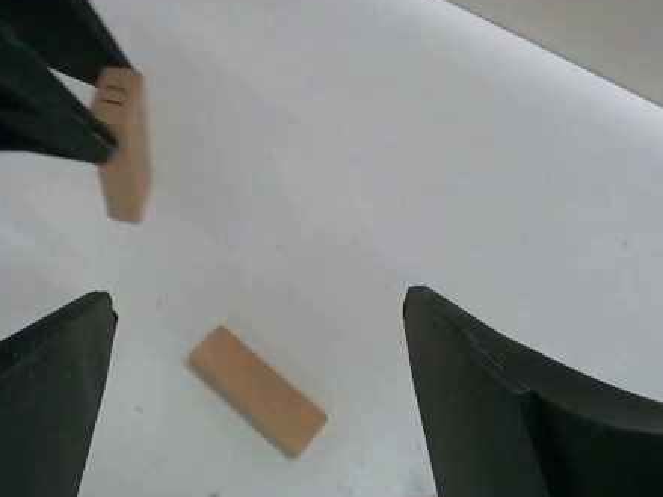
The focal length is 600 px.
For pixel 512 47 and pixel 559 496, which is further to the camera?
pixel 512 47

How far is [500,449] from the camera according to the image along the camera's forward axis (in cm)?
9.0

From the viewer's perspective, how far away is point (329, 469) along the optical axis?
358 millimetres

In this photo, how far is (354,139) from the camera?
1.613 ft

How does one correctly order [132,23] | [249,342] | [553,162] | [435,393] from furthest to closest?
[132,23] → [553,162] → [249,342] → [435,393]

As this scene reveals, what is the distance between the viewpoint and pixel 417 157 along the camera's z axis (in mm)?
489

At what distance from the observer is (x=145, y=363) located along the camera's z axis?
1.236ft

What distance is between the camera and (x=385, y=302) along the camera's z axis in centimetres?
41.8

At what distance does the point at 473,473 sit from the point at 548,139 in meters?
0.459

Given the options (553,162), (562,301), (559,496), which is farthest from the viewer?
(553,162)

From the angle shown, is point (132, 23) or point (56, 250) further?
point (132, 23)

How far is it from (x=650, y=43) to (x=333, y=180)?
296 millimetres

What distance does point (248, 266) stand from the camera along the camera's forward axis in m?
0.421

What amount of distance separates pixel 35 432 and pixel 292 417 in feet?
0.883

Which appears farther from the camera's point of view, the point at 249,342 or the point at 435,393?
the point at 249,342

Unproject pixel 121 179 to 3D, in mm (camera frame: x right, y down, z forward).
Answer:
(-80, -26, 221)

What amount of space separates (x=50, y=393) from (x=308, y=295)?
31.2cm

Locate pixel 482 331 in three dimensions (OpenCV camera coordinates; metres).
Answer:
(0.028, 0.015, 0.114)

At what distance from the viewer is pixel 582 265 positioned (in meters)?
0.452

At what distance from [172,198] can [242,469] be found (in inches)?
7.95

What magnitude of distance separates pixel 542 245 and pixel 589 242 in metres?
0.037

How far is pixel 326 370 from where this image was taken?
0.388 metres

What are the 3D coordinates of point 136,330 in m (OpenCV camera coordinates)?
(-0.129, 0.054, 0.387)
